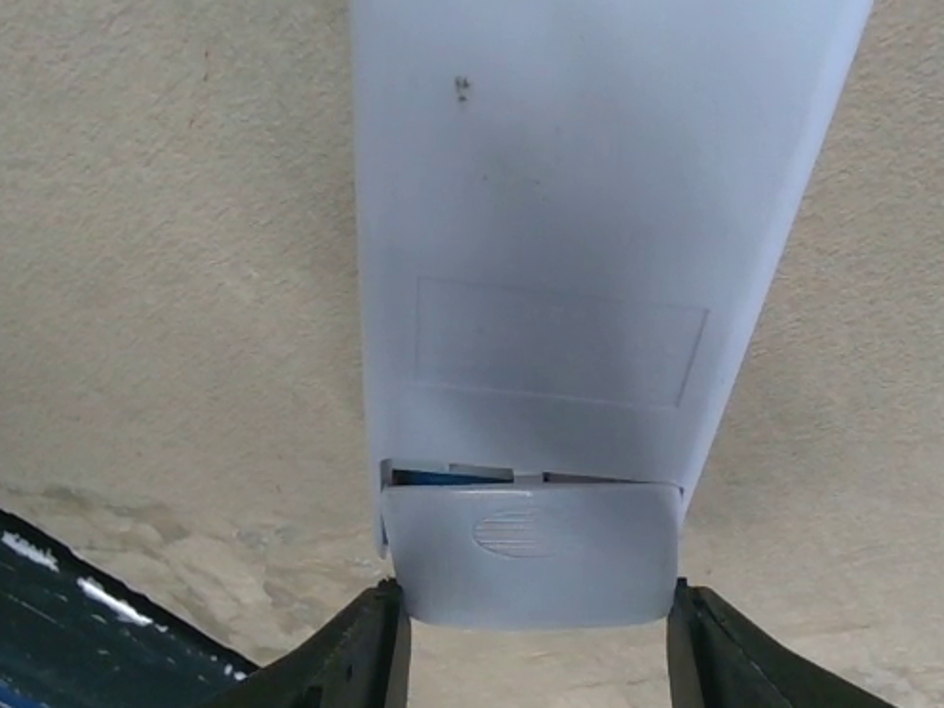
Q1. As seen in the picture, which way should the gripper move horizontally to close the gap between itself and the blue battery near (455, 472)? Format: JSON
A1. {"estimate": "left"}

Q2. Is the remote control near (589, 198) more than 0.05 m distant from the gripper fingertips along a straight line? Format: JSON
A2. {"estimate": true}

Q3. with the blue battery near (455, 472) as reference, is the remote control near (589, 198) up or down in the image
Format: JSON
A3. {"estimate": "up"}

